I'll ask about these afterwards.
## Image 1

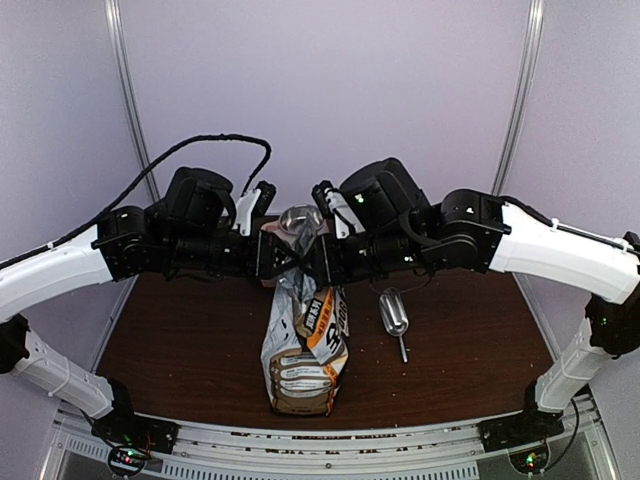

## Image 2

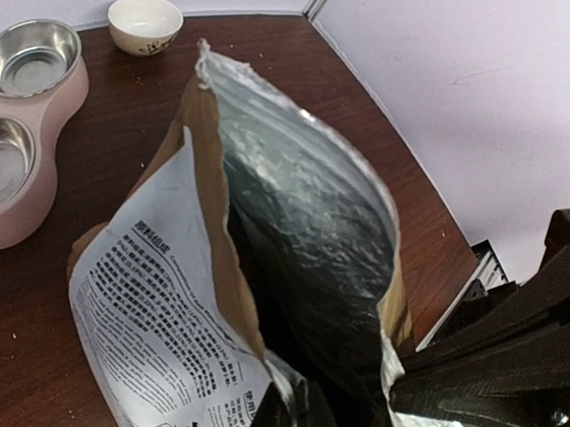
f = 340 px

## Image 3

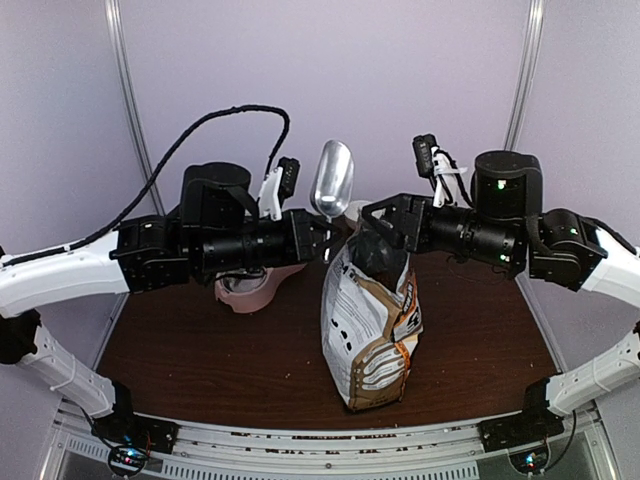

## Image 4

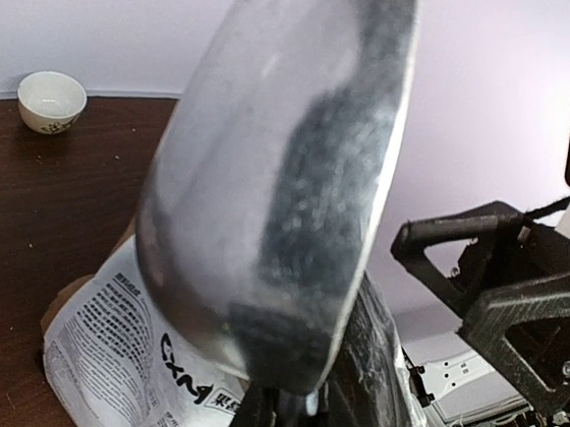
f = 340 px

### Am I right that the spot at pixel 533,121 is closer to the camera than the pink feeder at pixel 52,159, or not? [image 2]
no

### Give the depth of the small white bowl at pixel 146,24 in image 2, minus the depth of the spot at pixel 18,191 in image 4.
3.5 inches

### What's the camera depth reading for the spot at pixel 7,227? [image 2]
10.5 inches

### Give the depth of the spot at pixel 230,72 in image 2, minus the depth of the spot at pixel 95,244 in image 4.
-12.6 inches

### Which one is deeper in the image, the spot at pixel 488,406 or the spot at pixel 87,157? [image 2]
the spot at pixel 87,157

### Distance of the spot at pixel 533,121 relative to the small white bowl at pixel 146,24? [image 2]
27.8 inches

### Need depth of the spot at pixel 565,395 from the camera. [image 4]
3.7 inches

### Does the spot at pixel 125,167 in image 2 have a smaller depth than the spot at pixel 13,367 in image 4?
no

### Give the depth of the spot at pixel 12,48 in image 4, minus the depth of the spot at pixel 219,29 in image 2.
-7.5 inches

